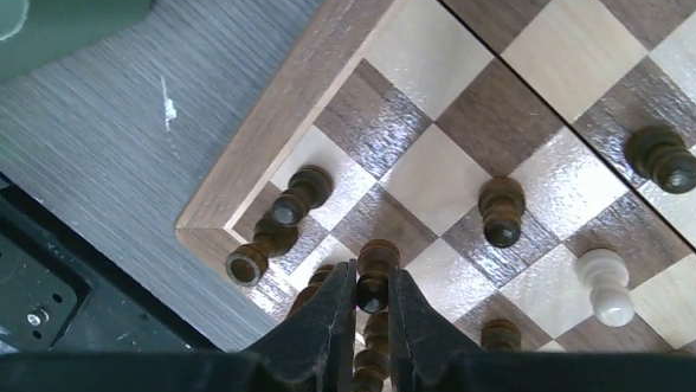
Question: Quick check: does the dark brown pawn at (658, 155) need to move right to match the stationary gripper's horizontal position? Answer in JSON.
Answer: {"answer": false}

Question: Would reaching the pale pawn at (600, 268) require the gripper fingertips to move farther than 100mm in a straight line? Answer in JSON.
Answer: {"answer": false}

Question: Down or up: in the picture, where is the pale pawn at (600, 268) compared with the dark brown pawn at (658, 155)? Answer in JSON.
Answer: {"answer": "down"}

